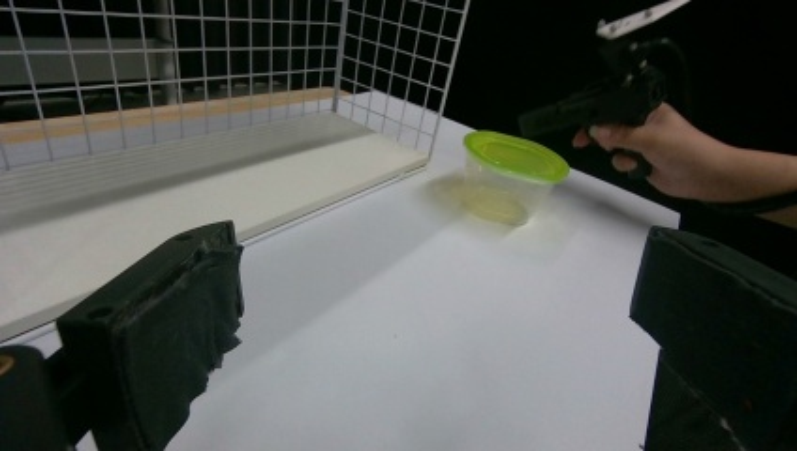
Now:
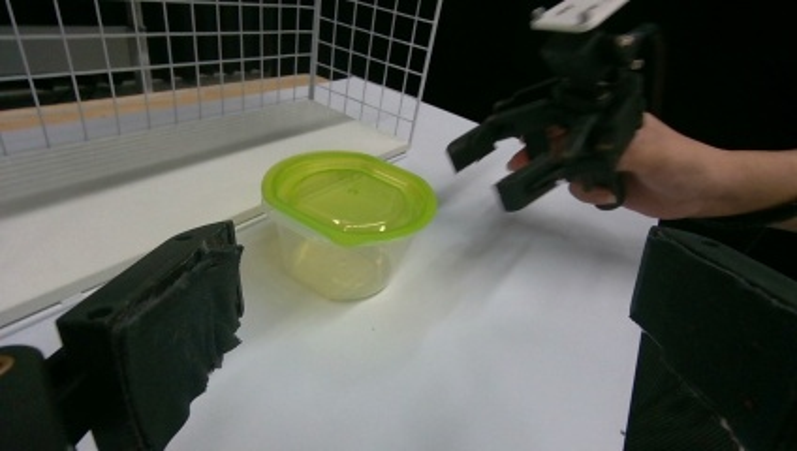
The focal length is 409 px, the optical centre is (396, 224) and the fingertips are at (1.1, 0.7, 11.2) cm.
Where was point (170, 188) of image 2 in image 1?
[201, 196]
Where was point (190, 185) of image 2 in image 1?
[220, 193]
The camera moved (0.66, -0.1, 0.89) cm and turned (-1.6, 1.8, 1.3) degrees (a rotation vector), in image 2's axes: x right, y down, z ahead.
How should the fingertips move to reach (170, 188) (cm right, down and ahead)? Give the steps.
Match in image 1: (201, 196)
Lens distortion: small, but the parallax is too slight for a reliable depth
Estimated depth ≈ 29.5 cm
Right of the camera ≈ -16.5 cm
Down from the camera ≈ -2.6 cm
Offset = (right, down, depth) - fingertips = (-16.5, -2.6, 29.5) - (1.1, 0.7, 11.2) = (-17.6, -3.3, 18.3) cm
Between the fingers? no
